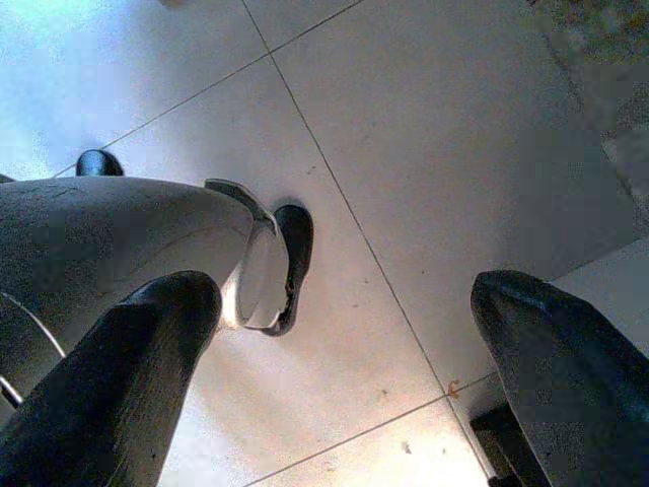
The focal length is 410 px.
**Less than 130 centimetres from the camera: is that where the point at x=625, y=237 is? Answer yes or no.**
yes

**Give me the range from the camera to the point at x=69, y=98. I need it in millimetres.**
622 millimetres

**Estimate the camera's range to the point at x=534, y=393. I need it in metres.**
0.078 metres

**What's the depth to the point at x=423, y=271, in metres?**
0.607 metres

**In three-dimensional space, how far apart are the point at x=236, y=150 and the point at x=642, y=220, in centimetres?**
59.4 centimetres

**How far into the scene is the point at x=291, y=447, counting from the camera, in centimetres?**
65.2 centimetres

